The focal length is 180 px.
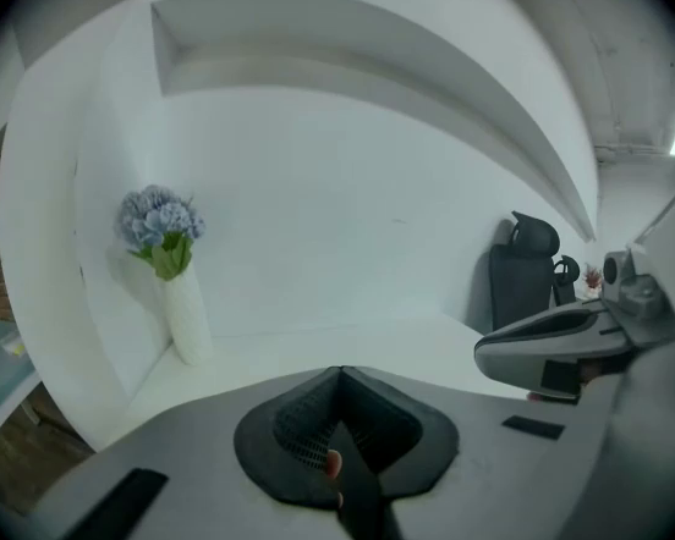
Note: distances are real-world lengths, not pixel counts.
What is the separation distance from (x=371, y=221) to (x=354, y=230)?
48 millimetres

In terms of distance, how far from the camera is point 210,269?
1.132 feet

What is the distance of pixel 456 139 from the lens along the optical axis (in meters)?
0.44

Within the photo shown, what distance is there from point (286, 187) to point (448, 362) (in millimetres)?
510

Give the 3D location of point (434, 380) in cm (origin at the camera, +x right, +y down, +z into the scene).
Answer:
(18.8, 21.3, 29.8)

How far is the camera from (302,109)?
1.042ft

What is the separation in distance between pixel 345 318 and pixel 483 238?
1.871ft

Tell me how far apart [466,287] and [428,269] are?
220 millimetres

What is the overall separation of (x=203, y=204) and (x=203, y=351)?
28.9 cm

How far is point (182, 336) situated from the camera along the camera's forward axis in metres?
0.26

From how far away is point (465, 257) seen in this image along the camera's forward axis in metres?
0.55

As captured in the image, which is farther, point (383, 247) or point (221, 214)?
point (383, 247)

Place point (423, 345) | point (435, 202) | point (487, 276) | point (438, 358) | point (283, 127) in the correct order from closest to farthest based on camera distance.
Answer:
point (283, 127)
point (438, 358)
point (423, 345)
point (435, 202)
point (487, 276)

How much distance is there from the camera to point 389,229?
44.6cm

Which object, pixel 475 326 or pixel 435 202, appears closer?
pixel 435 202

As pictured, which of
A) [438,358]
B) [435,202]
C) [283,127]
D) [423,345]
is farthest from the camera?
[435,202]

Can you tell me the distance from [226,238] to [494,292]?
2.648ft

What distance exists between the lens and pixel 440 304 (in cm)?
56.3

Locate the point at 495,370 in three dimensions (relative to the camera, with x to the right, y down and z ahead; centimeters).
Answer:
(10.6, 6.7, 9.1)

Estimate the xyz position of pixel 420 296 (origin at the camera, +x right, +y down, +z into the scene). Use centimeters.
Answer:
(25.0, 7.9, 52.7)

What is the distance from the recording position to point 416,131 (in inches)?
15.70

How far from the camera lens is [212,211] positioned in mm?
321

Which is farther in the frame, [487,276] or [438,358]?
[487,276]
